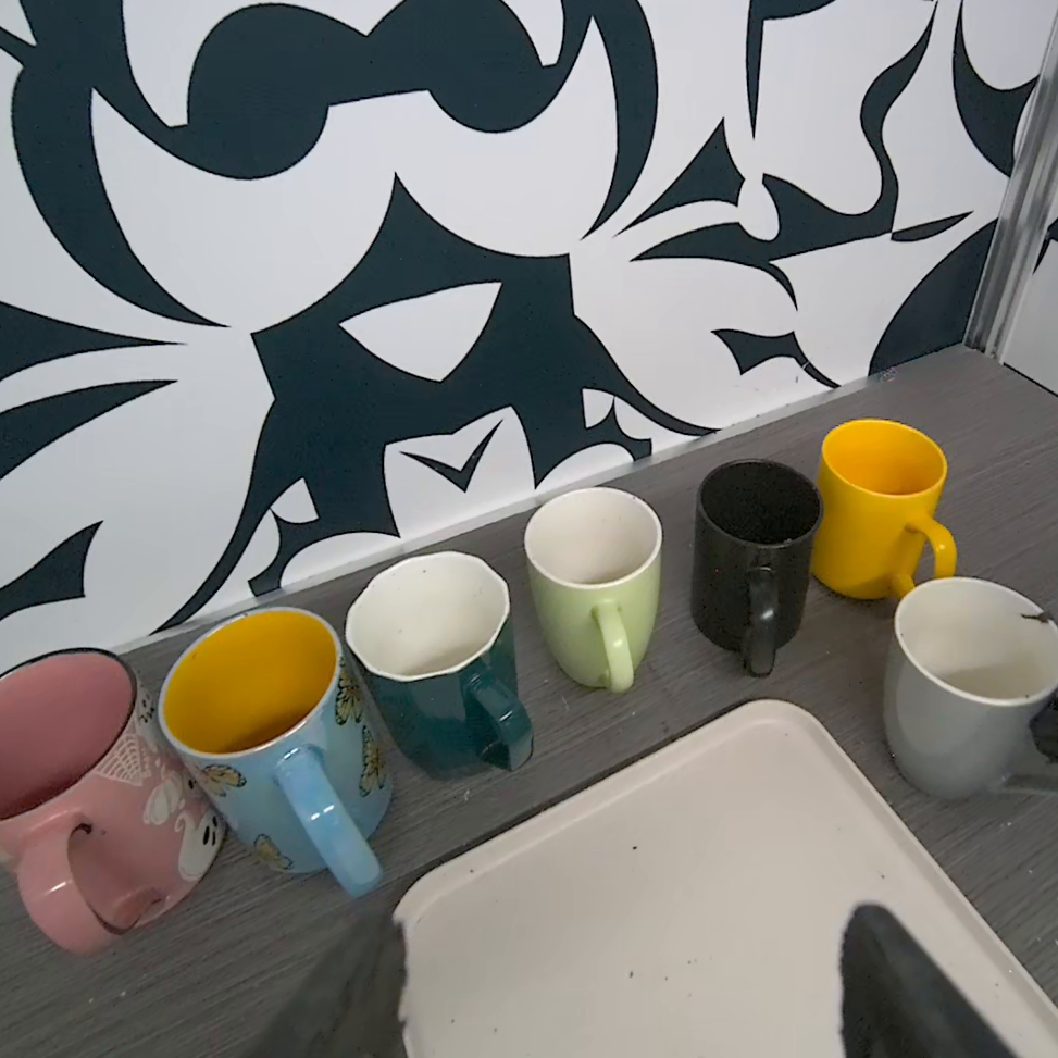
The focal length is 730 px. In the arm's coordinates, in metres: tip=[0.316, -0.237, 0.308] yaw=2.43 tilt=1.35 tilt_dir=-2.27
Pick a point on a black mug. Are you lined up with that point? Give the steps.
Black mug: pixel (757, 502)
Where the gripper would land if lowered vertically: below the image
Gap right in the image: about 0.099 m
Gap up in the image: about 0.365 m
Image right, in the arm's axes = (cos(yaw), sin(yaw)) = (cos(2.43), sin(2.43)) = (-0.757, 0.653)
Image up, in the arm's axes = (-sin(yaw), cos(yaw)) = (-0.653, -0.757)
Move = gap right * image right + gap up * image up = 0.099 * (-0.757, 0.653) + 0.365 * (-0.653, -0.757) = (-0.313, -0.212) m
Target = tip + move = (0.316, -0.237) + (-0.313, -0.212) = (0.003, -0.449) m
Distance to move = sqrt((-0.313)^2 + (-0.212)^2) = 0.378 m
Lined up (within 0.02 m)? 0.378 >= 0.02, so no
